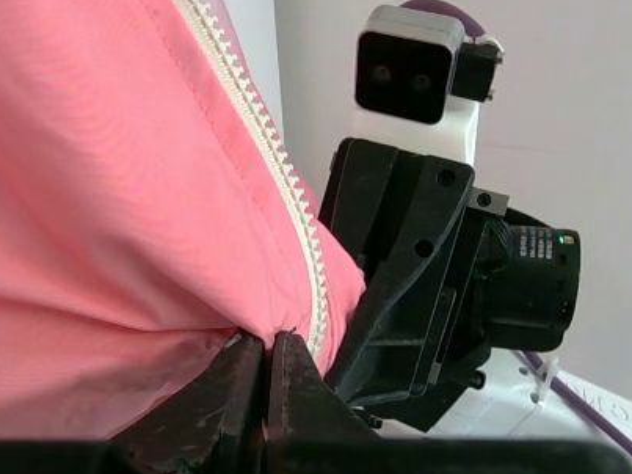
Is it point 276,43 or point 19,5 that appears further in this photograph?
point 276,43

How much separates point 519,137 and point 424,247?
54.7 centimetres

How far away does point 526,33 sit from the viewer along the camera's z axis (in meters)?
0.740

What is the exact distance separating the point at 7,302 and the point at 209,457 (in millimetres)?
118

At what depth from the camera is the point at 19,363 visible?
0.161 metres

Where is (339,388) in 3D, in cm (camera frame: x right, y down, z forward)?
(0.8, 4.9, 19.9)

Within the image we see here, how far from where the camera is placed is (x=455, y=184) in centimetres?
25.6

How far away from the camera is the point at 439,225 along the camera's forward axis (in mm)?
247

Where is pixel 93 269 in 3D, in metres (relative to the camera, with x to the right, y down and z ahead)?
(-0.058, 0.008, 0.157)

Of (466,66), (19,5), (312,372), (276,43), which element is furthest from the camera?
(276,43)

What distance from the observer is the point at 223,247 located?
150 millimetres

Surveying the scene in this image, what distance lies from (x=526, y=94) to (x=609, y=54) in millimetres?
95

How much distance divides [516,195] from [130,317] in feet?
2.152

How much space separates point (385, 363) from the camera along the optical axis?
0.828 feet

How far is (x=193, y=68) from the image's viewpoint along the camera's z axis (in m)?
0.157

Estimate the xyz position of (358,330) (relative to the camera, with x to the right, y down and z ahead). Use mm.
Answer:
(15, 33, 215)

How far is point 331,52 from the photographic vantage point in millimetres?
828

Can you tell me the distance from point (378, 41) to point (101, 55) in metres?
0.151

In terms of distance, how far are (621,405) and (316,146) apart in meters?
0.529

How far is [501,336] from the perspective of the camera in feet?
1.077

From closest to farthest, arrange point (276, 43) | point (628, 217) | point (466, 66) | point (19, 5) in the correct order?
point (19, 5) < point (466, 66) < point (628, 217) < point (276, 43)

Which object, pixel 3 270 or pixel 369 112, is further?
pixel 369 112
